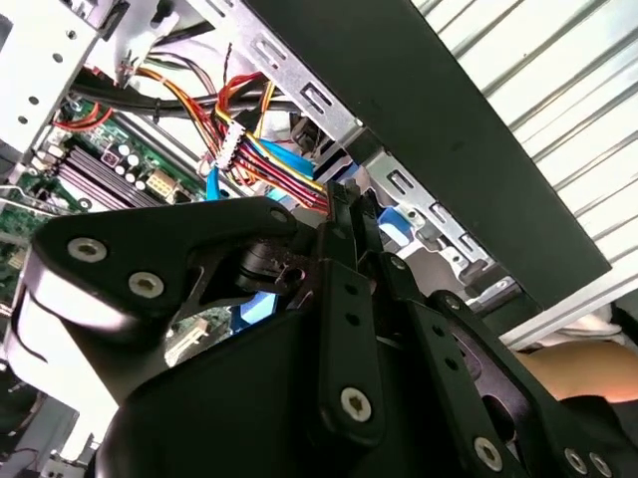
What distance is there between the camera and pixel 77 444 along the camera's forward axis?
35.7cm

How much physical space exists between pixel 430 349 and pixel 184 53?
0.918 ft

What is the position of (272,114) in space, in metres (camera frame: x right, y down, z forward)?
(-0.036, -0.098, 0.313)

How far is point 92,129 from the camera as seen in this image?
298mm

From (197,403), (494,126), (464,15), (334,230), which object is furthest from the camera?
(464,15)

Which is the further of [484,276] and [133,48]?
[133,48]

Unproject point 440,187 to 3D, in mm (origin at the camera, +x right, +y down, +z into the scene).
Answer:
(48, -20, 156)

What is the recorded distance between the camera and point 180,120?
0.308m

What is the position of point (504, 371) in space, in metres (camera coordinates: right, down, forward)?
(0.048, 0.035, 0.100)

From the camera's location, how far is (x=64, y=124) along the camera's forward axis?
26.7 centimetres

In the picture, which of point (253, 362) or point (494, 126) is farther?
point (494, 126)

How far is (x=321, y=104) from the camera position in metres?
0.141

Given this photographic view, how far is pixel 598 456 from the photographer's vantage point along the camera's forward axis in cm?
8.3

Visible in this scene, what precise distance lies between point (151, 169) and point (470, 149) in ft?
0.841

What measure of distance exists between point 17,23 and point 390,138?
0.132m

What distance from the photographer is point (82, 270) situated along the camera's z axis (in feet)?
0.217

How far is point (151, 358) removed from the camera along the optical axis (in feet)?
0.238

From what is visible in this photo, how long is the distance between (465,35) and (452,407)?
29.4 centimetres

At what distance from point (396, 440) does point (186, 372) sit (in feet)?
0.126

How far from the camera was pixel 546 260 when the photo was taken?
17.8cm

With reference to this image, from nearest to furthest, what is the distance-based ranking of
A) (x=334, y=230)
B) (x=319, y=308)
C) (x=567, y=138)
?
(x=319, y=308), (x=334, y=230), (x=567, y=138)

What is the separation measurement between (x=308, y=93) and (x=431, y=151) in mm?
50

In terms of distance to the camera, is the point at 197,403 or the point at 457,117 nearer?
the point at 197,403
